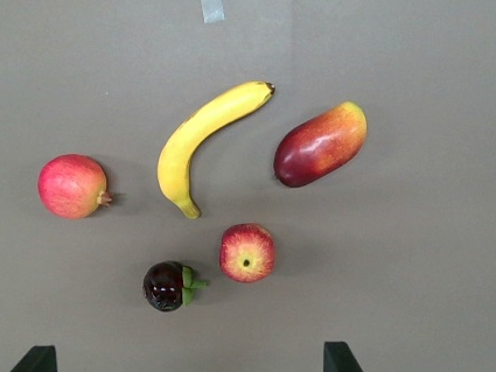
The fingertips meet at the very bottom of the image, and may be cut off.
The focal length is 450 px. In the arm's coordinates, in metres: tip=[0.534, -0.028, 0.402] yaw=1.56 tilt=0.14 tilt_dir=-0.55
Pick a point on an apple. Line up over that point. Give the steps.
Apple: at (246, 252)
Spot straight below the gripper: (236, 165)
Gap right in the picture: about 0.013 m
Gap up in the picture: about -0.093 m
Picture right, in the arm's axes = (cos(yaw), sin(yaw)) = (cos(1.56), sin(1.56)) = (0.011, 1.000)
Picture up, in the arm's axes = (-sin(yaw), cos(yaw)) = (-1.000, 0.011)
Move = gap right * picture right + gap up * picture up = 0.013 * (0.011, 1.000) + (-0.093) * (-1.000, 0.011) = (0.093, 0.012) m
Goal = tip + move = (0.534, -0.028) + (0.093, 0.012) = (0.627, -0.016) m
Distance to move = sqrt(0.093^2 + 0.012^2) = 0.094 m
Already lined up (within 0.02 m)? 0.094 >= 0.02, so no
